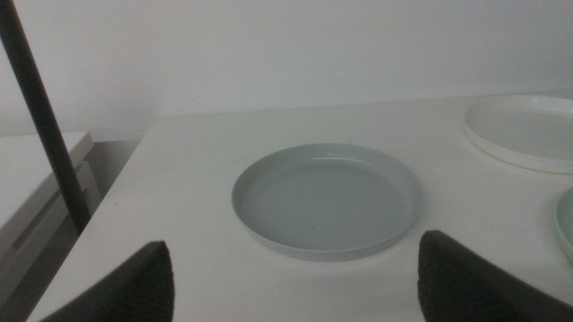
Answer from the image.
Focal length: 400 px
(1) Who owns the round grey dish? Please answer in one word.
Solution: Unknown
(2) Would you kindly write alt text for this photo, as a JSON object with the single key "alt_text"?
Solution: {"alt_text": "A shallow round grey dish on a white surface, with parts of two other round dishes at the right and two blurry dark shapes at the bottom."}
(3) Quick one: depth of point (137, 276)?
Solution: Its depth is about 9.2 cm.
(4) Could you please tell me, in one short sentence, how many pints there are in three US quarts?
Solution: There are six US pints in three US quarts.
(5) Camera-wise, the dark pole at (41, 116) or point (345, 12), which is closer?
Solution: The dark pole at (41, 116) is nearer the lens.
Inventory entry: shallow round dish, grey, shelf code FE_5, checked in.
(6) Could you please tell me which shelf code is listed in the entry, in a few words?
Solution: Shelf code FE_5
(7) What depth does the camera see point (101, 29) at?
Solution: Roughly 56.4 cm.
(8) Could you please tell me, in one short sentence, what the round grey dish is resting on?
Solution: The round grey dish is resting on a white surface.
